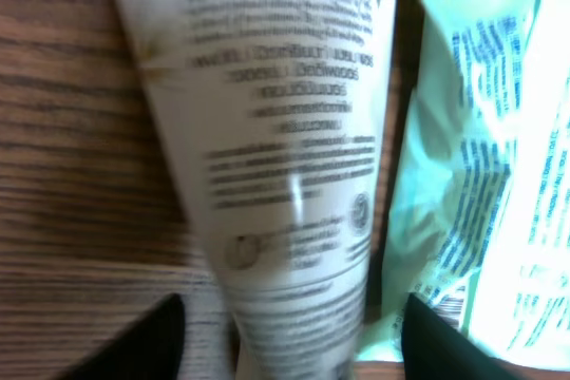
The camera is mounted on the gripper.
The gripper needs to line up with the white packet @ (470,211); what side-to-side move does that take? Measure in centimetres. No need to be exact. 5 centimetres to the right to line up with the white packet @ (470,211).
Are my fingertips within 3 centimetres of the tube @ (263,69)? No.
